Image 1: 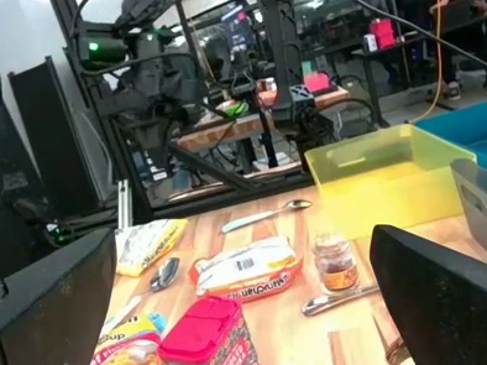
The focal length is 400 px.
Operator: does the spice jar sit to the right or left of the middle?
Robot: right
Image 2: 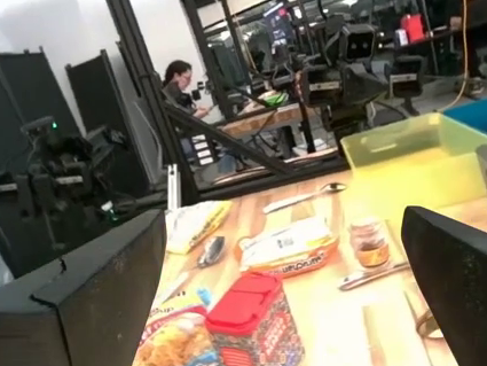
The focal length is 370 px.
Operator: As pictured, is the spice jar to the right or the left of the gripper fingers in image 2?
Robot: right
